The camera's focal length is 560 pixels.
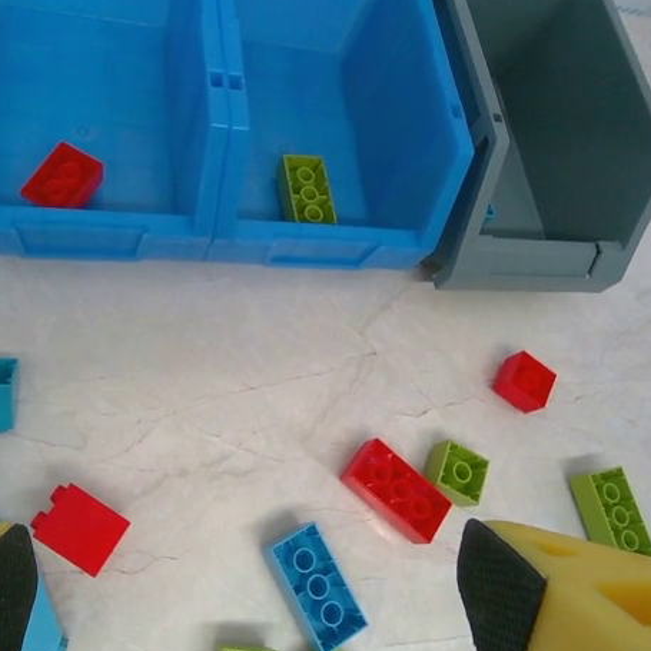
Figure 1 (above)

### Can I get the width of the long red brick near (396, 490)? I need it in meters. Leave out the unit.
0.04

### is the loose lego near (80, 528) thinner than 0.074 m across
Yes.

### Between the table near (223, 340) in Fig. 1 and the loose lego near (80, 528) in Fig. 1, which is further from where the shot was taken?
table

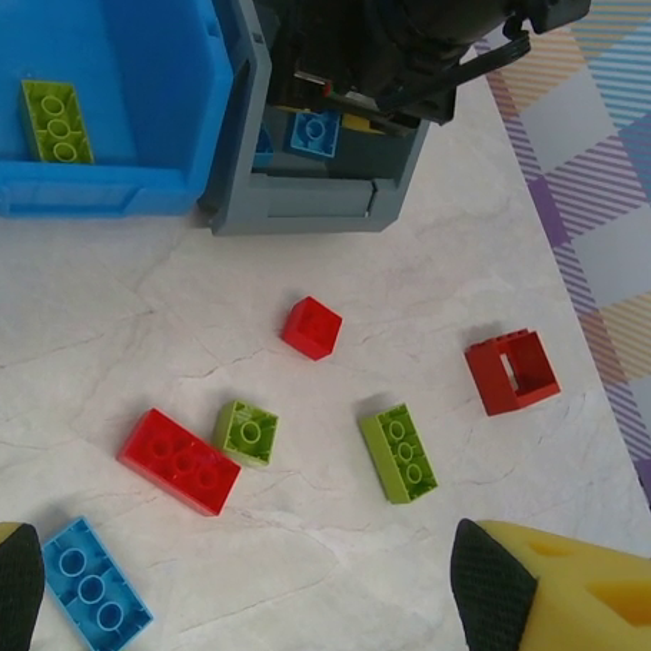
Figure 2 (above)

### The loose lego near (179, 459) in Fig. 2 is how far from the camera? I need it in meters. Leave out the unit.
0.31

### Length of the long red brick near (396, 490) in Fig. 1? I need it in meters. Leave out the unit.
0.07

